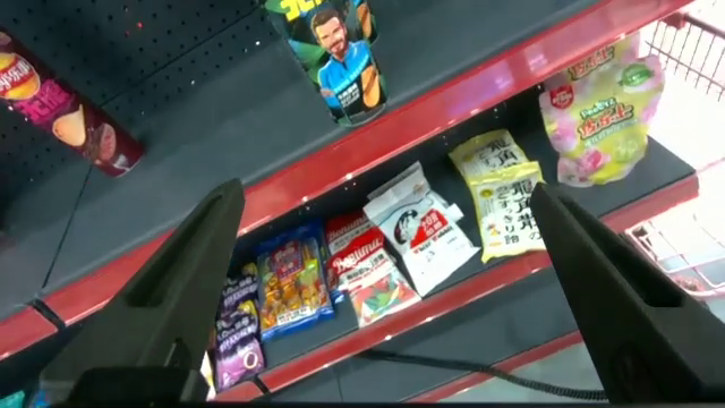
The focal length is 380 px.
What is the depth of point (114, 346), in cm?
6.9
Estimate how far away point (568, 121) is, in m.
0.60
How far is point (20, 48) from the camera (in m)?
0.42
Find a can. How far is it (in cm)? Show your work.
Position in the image: (36, 95)
Edge pixels: (41, 128), (72, 90)
Span in the image = sqrt((72 - 41)^2 + (128 - 90)^2) = 49 px
Physical span ≈ 5.9 cm
Depth = focal length * physical span / span in the image = 380 * 5.9 / 49 = 45.8 cm
